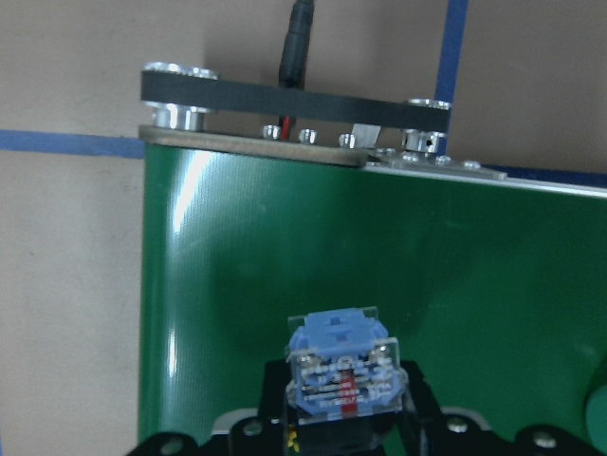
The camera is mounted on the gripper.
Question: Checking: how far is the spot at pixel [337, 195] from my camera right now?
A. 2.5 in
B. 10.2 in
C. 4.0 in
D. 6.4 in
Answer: D

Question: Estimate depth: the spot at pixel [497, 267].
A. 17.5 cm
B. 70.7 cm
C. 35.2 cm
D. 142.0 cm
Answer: A

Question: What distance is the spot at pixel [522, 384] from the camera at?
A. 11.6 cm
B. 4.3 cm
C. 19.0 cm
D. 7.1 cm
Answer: C

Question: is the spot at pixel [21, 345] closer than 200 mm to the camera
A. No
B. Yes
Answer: A

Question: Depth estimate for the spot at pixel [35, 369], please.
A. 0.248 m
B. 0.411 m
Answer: A

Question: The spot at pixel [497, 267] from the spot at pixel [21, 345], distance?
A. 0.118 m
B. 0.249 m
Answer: B

